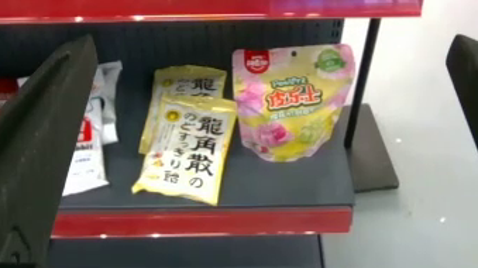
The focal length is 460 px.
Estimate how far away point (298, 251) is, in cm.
103.5
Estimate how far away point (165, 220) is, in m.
0.700
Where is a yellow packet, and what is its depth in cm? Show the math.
Location: (184, 165)
Edges: (154, 140), (226, 156)
Size in the image = sqrt((226 - 154)^2 + (156 - 140)^2) = 74 px
Real size: about 12.0 cm
Depth = focal length * real size / size in the image = 460 * 12.0 / 74 = 74.6 cm
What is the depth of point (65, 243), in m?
1.054
